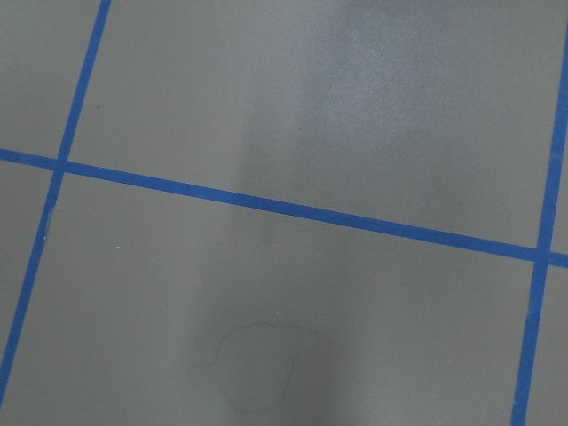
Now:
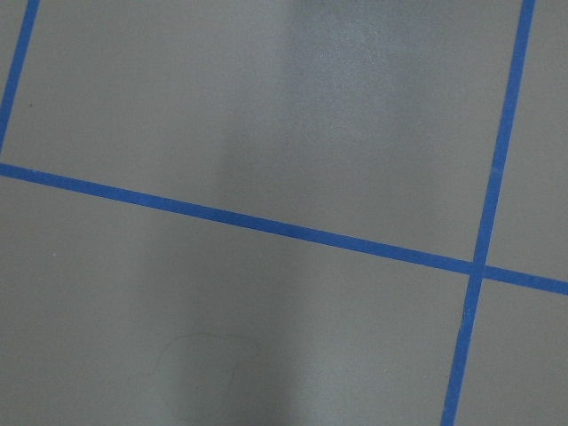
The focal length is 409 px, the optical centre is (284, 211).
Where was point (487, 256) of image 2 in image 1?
[552, 242]
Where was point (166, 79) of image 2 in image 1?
[224, 79]
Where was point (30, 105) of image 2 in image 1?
[98, 107]
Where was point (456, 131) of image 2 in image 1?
[512, 119]
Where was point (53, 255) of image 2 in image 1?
[117, 247]
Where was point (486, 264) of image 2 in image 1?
[551, 250]
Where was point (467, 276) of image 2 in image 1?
[531, 263]
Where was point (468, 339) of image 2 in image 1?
[536, 329]
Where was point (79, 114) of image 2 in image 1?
[143, 114]
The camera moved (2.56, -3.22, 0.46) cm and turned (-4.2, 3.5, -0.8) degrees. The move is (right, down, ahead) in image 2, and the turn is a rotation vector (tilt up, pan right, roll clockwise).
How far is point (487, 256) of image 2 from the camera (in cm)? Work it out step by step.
Match in image 1: (552, 242)
Lens distortion: small
With the camera's turn undone = (552, 242) rotated by (4.2, -3.5, 0.8) degrees = (517, 215)
Parallax in y = 215 - 256 = -41 px
Pixels from centre = 215 - 211 = 4 px
Depth = (focal length * move down - pixels from centre * move ahead) / parallax = (409 * (-3.22) - 4 * 0.46) / (-41) = (-1316.98 - 1.84) / (-41) = -1318.82 / (-41) = 32.2 cm
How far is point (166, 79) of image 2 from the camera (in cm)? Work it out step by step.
Match in image 1: (224, 79)
Lens distortion: small
With the camera's turn undone = (224, 79) rotated by (4.2, -3.5, 0.8) degrees = (198, 42)
Parallax in y = 42 - 79 = -37 px
Pixels from centre = 42 - 211 = -169 px
Depth = (focal length * move down - pixels from centre * move ahead) / parallax = (409 * (-3.22) - (-169) * 0.46) / (-37) = (-1316.98 - (-77.74)) / (-37) = -1239.24 / (-37) = 33.5 cm
